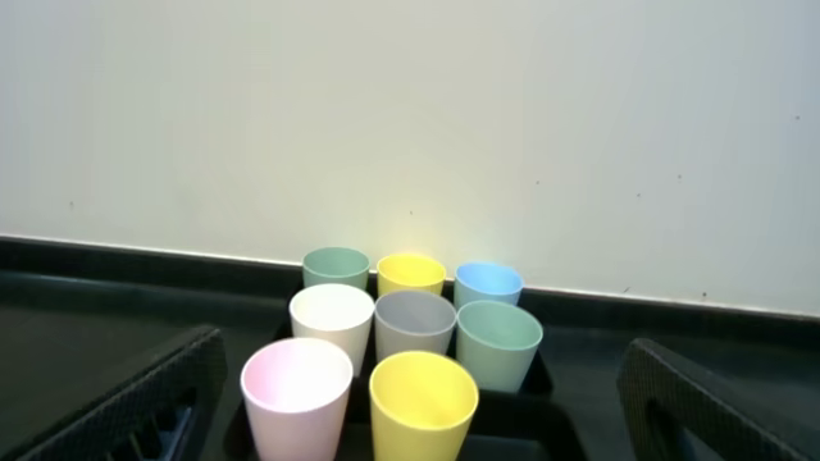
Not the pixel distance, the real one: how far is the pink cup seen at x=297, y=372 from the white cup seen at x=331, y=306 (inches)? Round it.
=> Approximately 3 inches.
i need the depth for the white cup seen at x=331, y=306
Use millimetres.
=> The white cup seen at x=331, y=306 sits about 406 millimetres away.
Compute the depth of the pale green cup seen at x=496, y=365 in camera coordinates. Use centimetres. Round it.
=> Somewhere near 35 centimetres.
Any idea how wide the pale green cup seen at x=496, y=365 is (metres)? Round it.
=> Around 0.07 metres across.
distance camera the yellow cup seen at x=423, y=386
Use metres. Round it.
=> About 0.33 metres from the camera.
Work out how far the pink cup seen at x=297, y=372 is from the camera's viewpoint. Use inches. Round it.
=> That's 13 inches.
